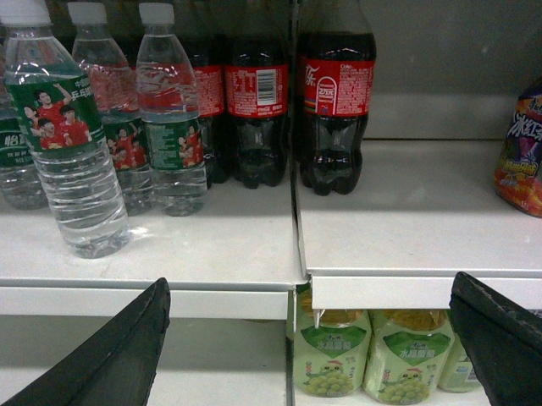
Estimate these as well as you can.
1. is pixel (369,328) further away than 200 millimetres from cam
Yep
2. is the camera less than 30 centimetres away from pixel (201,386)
Nope
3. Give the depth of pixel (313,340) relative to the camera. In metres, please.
0.412 metres
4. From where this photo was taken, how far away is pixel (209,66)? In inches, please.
15.4 inches
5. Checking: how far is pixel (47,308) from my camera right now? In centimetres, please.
31.2 centimetres
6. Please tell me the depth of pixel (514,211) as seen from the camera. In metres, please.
0.405 metres
